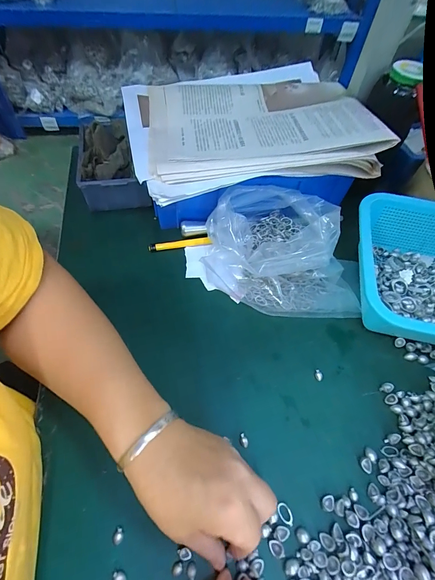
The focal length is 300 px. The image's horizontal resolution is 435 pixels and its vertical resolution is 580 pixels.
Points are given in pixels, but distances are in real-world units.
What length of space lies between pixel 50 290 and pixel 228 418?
20.1 cm

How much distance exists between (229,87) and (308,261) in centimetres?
27.4

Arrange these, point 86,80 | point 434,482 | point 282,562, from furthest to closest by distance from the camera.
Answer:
point 86,80
point 434,482
point 282,562

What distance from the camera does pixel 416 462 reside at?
27.6 centimetres

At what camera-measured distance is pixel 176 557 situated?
0.764 ft

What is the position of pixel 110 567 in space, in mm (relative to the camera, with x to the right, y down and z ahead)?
(-82, 213, 228)

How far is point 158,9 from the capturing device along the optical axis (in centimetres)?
142.3

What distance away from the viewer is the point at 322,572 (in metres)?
0.232

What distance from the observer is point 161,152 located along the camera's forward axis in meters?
0.341

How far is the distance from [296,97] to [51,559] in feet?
1.835

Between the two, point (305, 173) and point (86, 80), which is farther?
point (86, 80)

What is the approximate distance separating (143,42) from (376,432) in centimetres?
173.0

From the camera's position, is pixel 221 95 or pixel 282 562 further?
pixel 221 95

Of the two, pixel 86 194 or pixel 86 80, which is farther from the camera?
pixel 86 80

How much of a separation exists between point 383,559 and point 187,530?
166mm

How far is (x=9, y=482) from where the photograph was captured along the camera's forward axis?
0.169 meters

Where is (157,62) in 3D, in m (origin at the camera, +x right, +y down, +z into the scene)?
(-0.310, -1.176, 1.536)

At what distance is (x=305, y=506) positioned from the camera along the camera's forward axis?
0.257 m

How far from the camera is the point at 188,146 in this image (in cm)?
34.2

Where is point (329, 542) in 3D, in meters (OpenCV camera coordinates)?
(0.092, 0.207, 0.243)

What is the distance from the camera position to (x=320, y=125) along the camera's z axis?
1.175ft

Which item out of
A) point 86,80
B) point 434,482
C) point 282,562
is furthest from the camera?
point 86,80

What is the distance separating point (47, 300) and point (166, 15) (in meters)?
1.898
